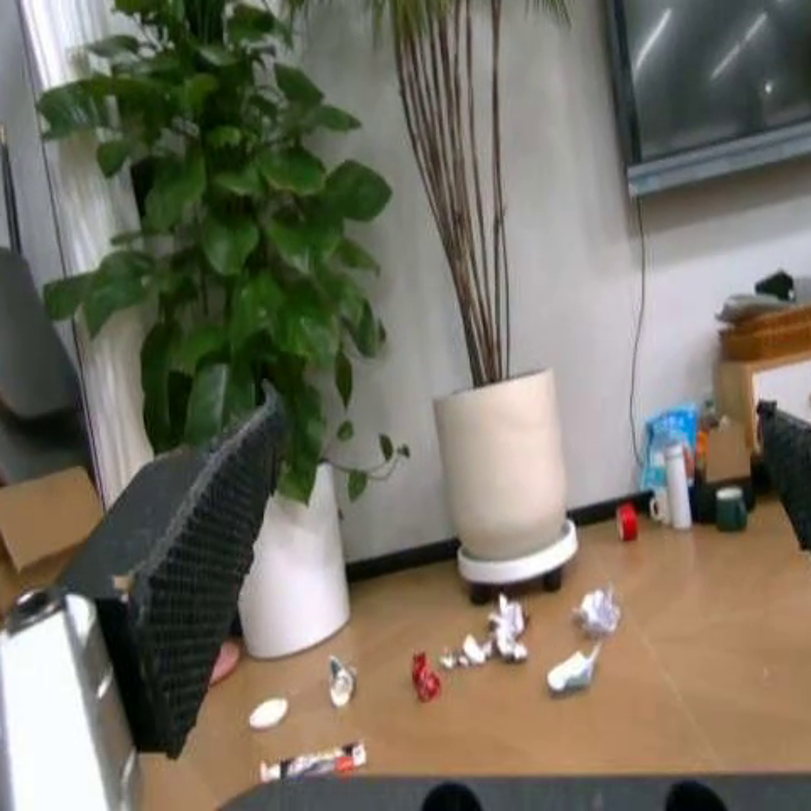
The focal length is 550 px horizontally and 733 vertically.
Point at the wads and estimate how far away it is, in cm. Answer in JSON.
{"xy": [576, 671], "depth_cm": 115.4}
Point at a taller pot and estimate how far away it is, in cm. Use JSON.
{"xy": [506, 473], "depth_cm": 158.9}
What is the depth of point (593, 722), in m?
1.05
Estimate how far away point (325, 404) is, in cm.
212.2
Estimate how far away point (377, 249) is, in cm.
209.7
